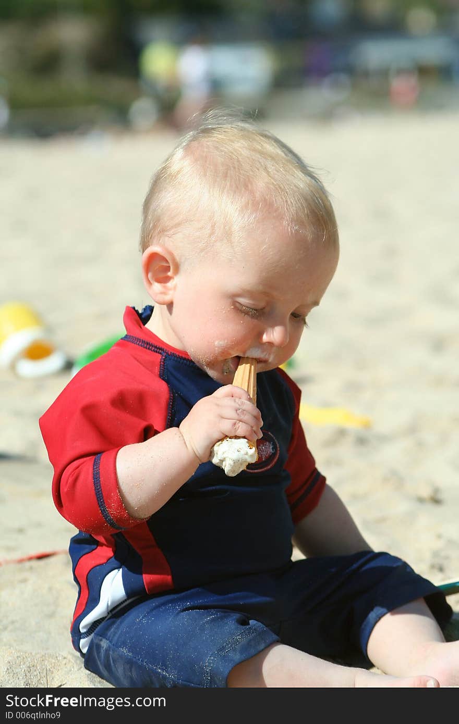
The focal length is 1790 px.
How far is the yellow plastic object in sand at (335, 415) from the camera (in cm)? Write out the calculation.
Edges: (300, 414), (370, 421)
Physical span ≈ 27.5 cm
Apparent span = √((370 - 300)² + (421 - 414)²) = 70 px
Depth = focal length × physical span / apparent span = 1790 × 27.5 / 70 = 703.2 cm
